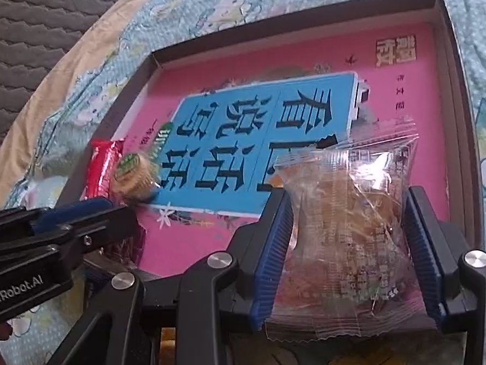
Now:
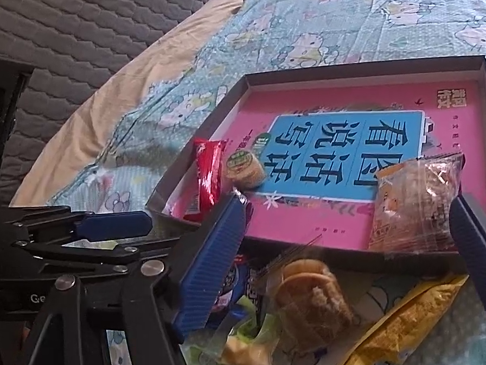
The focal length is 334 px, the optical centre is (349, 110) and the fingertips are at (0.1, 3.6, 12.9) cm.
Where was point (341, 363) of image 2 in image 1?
out of view
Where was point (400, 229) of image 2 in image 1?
[309, 260]
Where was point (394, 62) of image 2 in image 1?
[322, 8]
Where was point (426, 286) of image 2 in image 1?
out of view
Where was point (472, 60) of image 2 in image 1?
out of view
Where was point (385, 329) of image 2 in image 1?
out of view
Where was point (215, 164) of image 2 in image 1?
[105, 173]
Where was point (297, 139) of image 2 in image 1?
[199, 127]
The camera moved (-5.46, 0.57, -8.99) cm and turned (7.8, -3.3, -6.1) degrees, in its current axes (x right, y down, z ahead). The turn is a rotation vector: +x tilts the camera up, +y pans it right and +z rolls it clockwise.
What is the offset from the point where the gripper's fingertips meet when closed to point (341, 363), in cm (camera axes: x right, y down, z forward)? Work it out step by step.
Match in image 1: out of view, so can't triangulate
Estimated depth ≈ 14.4 cm
Right of the camera ≈ -0.4 cm
Down from the camera ≈ 13.8 cm
From the fingertips = (right, down, depth) − fingertips = (-0.4, 13.8, 14.4) − (0.1, 3.6, 12.9) = (-0.5, 10.2, 1.5) cm
Between the fingers? no
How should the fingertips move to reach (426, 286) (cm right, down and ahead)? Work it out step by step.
Match in image 1: out of view, so can't triangulate
Estimated depth ≈ 17.3 cm
Right of the camera ≈ 4.5 cm
Down from the camera ≈ 10.3 cm
From the fingertips = (right, down, depth) − fingertips = (4.5, 10.3, 17.3) − (0.1, 3.6, 12.9) = (4.4, 6.7, 4.4) cm
Between the fingers? no
